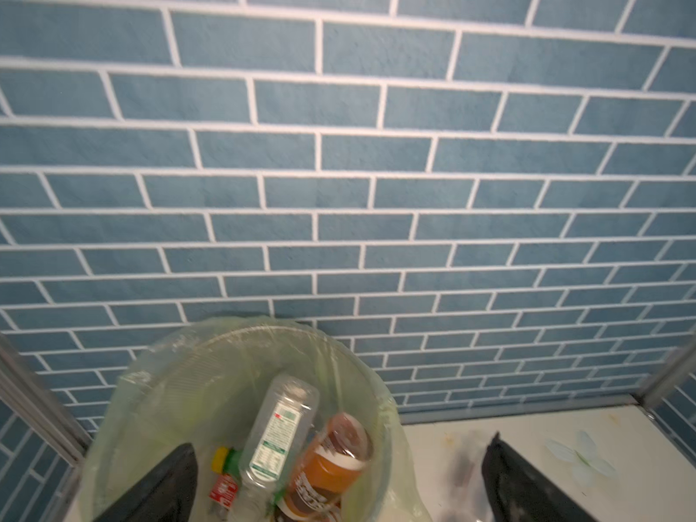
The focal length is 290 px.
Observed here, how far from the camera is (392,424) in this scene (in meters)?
0.277

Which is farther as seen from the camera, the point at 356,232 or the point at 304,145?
the point at 356,232

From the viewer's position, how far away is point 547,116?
1.104 ft

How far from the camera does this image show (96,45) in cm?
25.5

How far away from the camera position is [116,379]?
0.455 meters

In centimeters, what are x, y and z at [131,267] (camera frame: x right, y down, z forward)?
(-27.3, 0.8, 36.0)

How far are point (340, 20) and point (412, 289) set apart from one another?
31.0 centimetres

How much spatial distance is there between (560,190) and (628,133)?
0.081m

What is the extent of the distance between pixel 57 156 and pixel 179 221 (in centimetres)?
11.8

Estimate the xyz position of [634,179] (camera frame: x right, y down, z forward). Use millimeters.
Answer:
(363, -95, 394)

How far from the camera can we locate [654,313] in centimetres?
54.8

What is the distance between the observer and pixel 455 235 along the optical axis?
1.313ft

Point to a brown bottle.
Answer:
(335, 461)

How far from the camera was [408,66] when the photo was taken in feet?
0.966

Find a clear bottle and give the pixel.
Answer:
(279,429)

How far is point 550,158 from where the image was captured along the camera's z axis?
36.3 cm

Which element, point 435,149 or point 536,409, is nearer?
point 435,149

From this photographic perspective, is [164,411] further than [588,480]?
No

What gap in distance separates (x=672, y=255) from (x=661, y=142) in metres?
0.211
